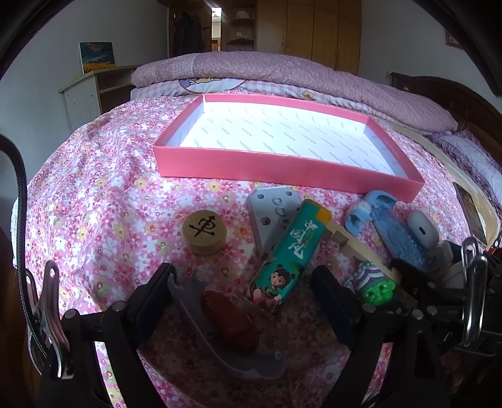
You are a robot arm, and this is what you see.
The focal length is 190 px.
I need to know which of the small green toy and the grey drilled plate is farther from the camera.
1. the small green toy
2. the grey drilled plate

2

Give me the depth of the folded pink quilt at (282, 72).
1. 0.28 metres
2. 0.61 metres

2

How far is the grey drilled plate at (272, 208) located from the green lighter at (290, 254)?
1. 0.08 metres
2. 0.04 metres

2

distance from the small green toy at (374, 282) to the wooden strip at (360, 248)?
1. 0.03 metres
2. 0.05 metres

1

